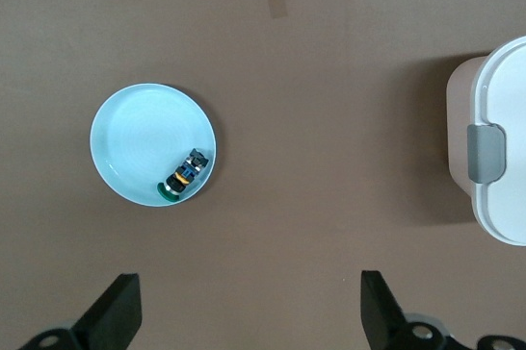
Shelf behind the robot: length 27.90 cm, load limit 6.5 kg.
Compute the lateral displacement of the point seen at (186, 174) from the center of the fingertips. Answer in inches. Answer: Left by 4.7 inches.
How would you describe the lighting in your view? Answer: The lighting is fairly even, with soft shadows beside the objects.
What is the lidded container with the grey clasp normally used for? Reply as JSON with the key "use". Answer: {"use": "storing things"}
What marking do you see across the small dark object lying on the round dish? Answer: A yellow-orange band
How far forward is the point seen at (186, 174), measured from the fingertips along where the gripper points, in inches? Answer: 14.5 inches.
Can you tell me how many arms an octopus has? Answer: An octopus has eight arms.
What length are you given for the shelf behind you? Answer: 27.90 cm
How much lateral travel brings the tool tip in line with the plate seen at (139, 134), in inches? Answer: Left by 7.8 inches.
